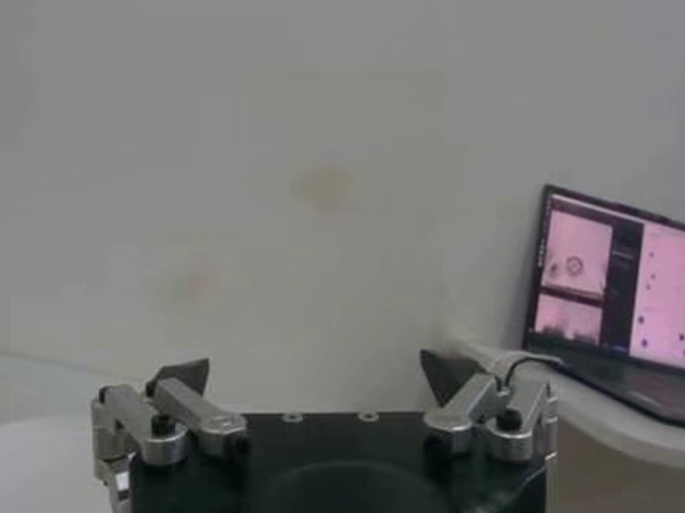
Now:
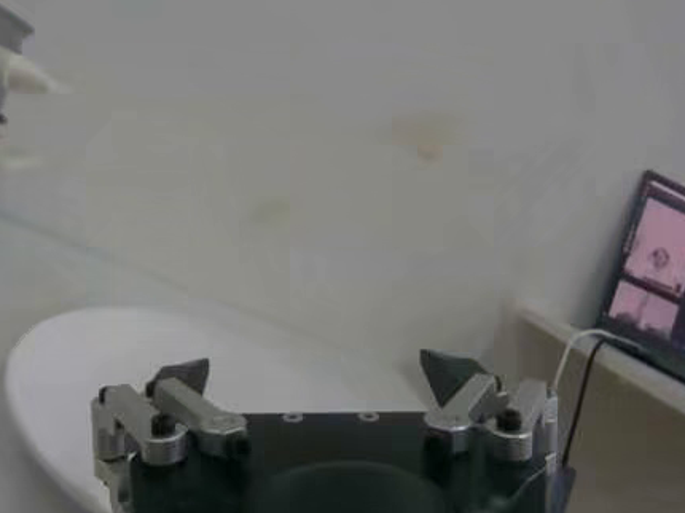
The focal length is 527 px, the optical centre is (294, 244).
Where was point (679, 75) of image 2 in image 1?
[556, 92]
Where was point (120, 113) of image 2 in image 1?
[24, 217]
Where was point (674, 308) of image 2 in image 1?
[598, 312]
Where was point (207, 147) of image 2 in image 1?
[115, 235]
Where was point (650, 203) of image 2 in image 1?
[555, 215]
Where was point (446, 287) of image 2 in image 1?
[374, 329]
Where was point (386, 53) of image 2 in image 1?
[272, 118]
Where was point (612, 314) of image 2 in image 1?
[538, 329]
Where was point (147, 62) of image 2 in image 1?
[44, 165]
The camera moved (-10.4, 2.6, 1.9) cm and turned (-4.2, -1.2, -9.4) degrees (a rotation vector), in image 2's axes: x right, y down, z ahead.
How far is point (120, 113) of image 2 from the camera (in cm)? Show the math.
In image 1: (24, 217)
Lens distortion: small
Without the rotation = (24, 217) rotated by (4.2, 1.2, 9.4) degrees = (46, 136)
Shift in x = 46 - 120 = -74 px
Pixels from centre = 46 - 294 = -248 px
Depth = (focal length * move right - pixels from centre * move ahead) / shift = (527 * (-10.4) - (-248) * 1.9) / (-74) = (-5480.8 - (-471.2)) / (-74) = -5009.6 / (-74) = 67.7 cm
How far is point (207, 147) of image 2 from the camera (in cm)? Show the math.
In image 1: (115, 235)
Lens distortion: small
Without the rotation = (115, 235) rotated by (4.2, 1.2, 9.4) degrees = (133, 168)
Shift in x = 133 - 207 = -74 px
Pixels from centre = 133 - 294 = -161 px
Depth = (focal length * move right - pixels from centre * move ahead) / shift = (527 * (-10.4) - (-161) * 1.9) / (-74) = (-5480.8 - (-305.9)) / (-74) = -5174.9 / (-74) = 69.9 cm
